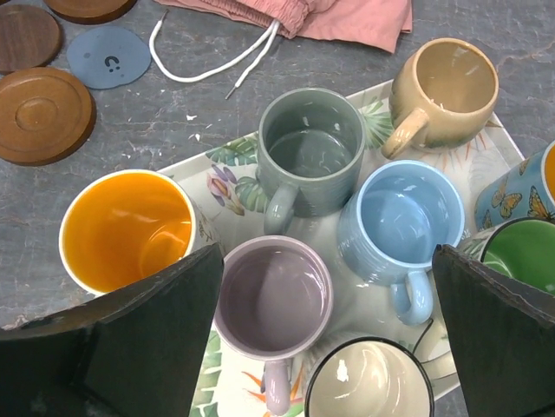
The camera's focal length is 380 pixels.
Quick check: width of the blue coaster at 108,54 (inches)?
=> 3.3 inches.
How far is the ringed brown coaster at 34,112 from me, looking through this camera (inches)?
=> 15.1 inches.
